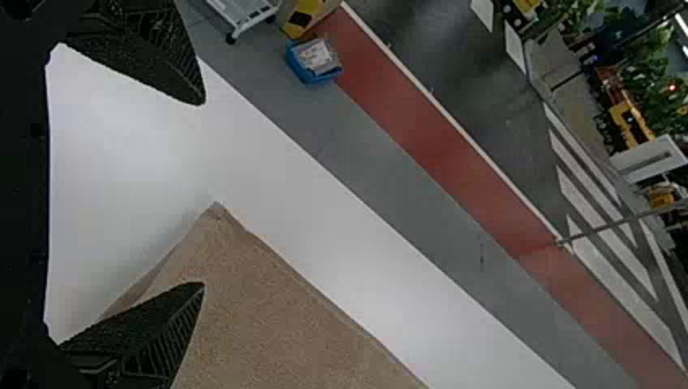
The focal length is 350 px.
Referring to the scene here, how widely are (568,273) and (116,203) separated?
3.534 metres

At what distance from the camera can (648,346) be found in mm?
3421

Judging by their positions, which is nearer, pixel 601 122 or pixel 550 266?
pixel 550 266

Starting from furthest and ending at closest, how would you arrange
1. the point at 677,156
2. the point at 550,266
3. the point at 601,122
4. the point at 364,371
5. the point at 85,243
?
1. the point at 601,122
2. the point at 677,156
3. the point at 550,266
4. the point at 364,371
5. the point at 85,243

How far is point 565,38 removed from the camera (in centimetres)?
790.8

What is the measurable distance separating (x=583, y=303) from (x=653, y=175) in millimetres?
4480

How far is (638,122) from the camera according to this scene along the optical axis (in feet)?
22.225

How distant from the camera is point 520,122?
4181 mm

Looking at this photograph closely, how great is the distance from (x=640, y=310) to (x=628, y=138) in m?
4.123

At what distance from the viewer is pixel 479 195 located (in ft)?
8.562

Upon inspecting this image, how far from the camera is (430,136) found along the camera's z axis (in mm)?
2535

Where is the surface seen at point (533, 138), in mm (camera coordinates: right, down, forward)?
(2283, -660, 4226)

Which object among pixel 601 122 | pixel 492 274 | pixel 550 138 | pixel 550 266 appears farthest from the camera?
pixel 601 122

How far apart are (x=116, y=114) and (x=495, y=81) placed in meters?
4.746

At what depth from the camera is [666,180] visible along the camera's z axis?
6295mm

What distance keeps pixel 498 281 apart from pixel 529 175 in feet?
5.706

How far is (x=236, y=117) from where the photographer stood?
411 mm

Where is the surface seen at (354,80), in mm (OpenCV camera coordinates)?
(66, -718, 2233)

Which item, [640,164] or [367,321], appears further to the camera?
[640,164]

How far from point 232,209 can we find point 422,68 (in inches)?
119.01

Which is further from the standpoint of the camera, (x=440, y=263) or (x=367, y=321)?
(x=440, y=263)

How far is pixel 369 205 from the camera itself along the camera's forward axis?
176.2 cm

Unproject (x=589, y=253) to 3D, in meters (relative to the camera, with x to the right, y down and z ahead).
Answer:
(2.552, 0.632, 3.619)
